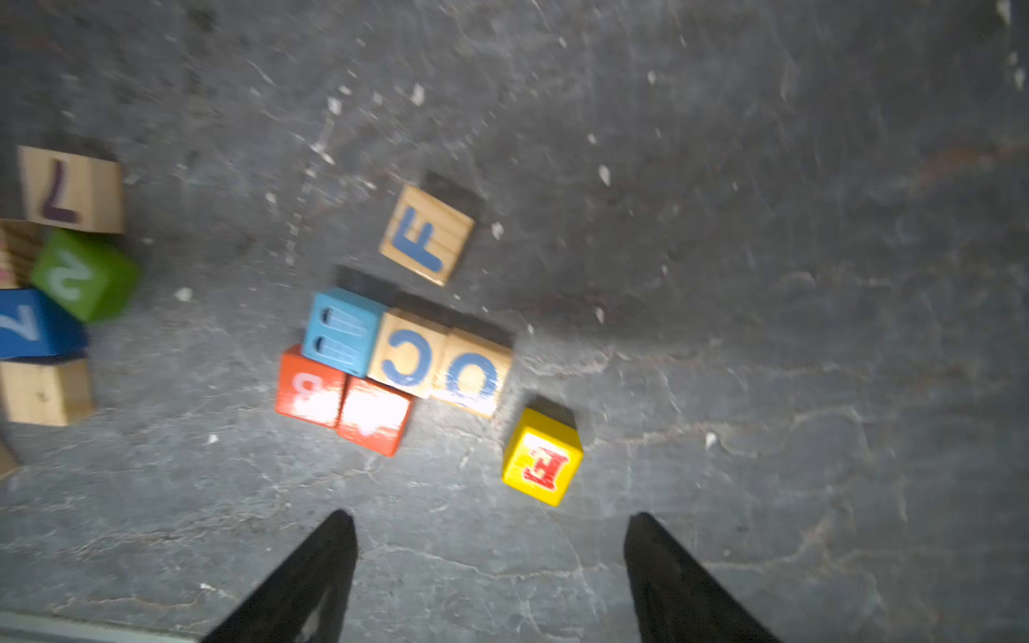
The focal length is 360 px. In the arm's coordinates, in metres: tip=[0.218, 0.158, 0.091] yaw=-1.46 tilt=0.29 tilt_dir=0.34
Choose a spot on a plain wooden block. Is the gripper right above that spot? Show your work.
Plain wooden block: pixel (412, 338)
Where the gripper would land: (509, 400)
Offset right in the image ~ -0.043 m
Offset up in the image ~ 0.031 m
Image right, in the arm's axes = (cos(yaw), sin(yaw)) = (cos(-1.46), sin(-1.46)) = (0.111, -0.994)
Image up, in the arm's axes = (-sin(yaw), cos(yaw)) = (0.994, 0.111)
Move = offset right * image right + offset up * image up = -0.043 * (0.111, -0.994) + 0.031 * (0.994, 0.111) = (0.026, 0.046) m
Target = tip + move = (0.218, 0.158) + (0.026, 0.046) = (0.244, 0.204) m
Distance to move = sqrt(0.026**2 + 0.046**2) = 0.053 m
Lined up (within 0.02 m)? 0.053 >= 0.02, so no
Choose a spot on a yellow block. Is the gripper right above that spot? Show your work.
Yellow block: pixel (544, 447)
Where the gripper would land: (509, 400)
Offset right in the image ~ 0.016 m
Offset up in the image ~ -0.013 m
Image right, in the arm's axes = (cos(yaw), sin(yaw)) = (cos(-1.46), sin(-1.46)) = (0.111, -0.994)
Image up, in the arm's axes = (-sin(yaw), cos(yaw)) = (0.994, 0.111)
Move = offset right * image right + offset up * image up = 0.016 * (0.111, -0.994) + (-0.013) * (0.994, 0.111) = (-0.011, -0.017) m
Target = tip + move = (0.218, 0.158) + (-0.011, -0.017) = (0.207, 0.141) m
Distance to move = sqrt((-0.011)**2 + (-0.017)**2) = 0.02025 m
Lined up (within 0.02 m)? 0.02025 >= 0.02, so no
